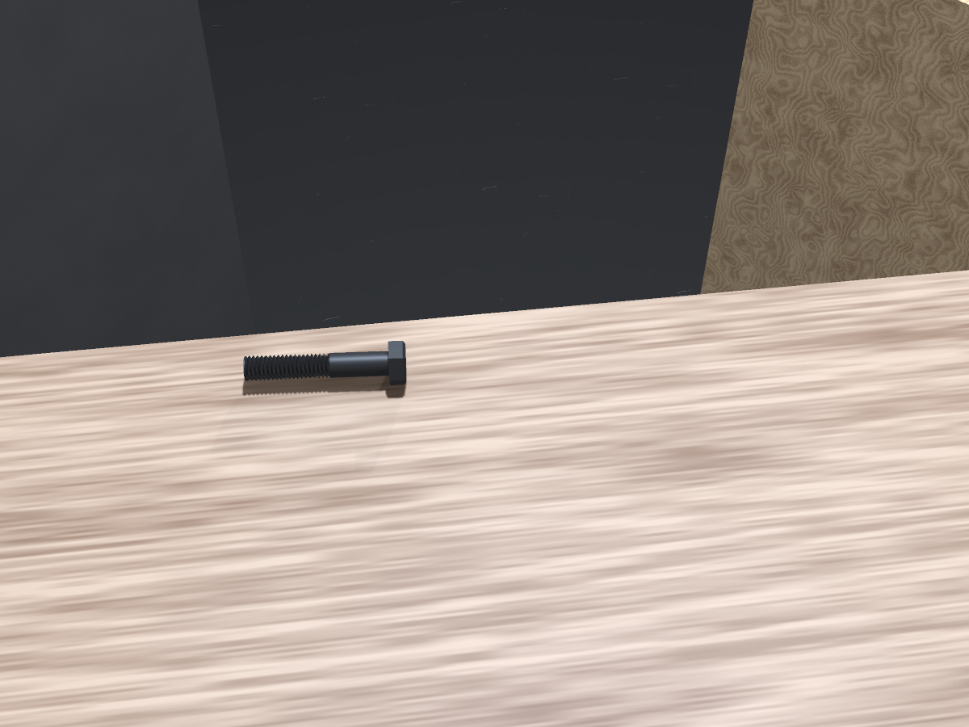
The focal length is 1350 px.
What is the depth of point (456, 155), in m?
2.38
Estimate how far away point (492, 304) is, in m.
2.13
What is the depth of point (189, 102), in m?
0.91
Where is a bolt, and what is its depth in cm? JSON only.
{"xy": [332, 365], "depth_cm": 25.9}
